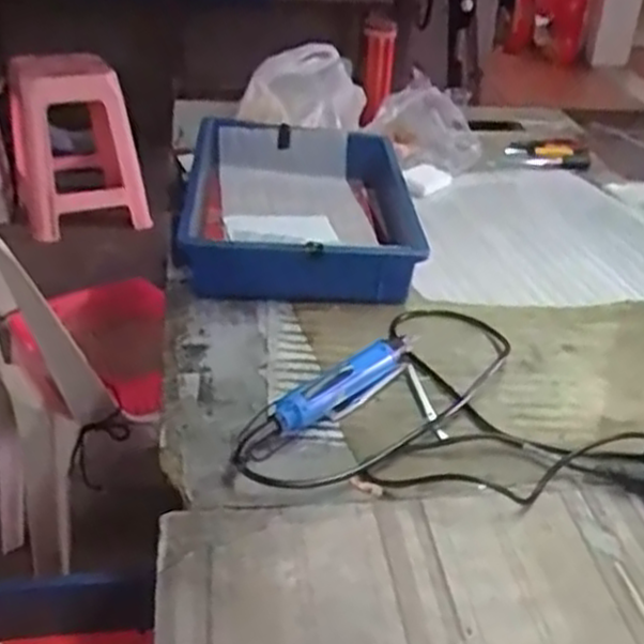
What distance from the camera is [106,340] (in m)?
1.410

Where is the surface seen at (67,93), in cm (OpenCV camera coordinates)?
(-71.8, -63.7, 247.4)

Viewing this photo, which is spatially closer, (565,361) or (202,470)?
(202,470)

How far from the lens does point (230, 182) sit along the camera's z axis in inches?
52.17

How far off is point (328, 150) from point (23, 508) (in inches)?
29.90

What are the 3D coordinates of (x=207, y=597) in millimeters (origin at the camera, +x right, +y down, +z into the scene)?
(-85, 203, 582)

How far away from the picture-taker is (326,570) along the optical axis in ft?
1.979

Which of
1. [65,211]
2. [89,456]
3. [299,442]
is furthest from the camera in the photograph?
[65,211]

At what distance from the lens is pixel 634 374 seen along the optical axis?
2.871 ft

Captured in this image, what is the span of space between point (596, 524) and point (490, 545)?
0.102 meters

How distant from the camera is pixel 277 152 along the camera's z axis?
134.5 cm

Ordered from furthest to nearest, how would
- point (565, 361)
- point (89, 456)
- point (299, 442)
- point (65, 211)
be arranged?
point (65, 211), point (89, 456), point (565, 361), point (299, 442)

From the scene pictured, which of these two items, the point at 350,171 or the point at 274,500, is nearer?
the point at 274,500

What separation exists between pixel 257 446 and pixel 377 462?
0.109 m

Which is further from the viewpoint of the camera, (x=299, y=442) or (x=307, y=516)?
(x=299, y=442)

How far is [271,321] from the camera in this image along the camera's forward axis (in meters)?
0.949

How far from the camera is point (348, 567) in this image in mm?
602

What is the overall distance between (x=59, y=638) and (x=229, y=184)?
78.2 cm

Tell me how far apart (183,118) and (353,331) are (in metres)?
0.753

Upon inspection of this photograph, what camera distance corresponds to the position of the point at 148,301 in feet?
4.705

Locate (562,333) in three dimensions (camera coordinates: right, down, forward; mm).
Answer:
(286, 14, 952)

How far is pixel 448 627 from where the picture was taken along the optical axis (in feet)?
1.831

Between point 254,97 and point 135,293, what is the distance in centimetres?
40.9
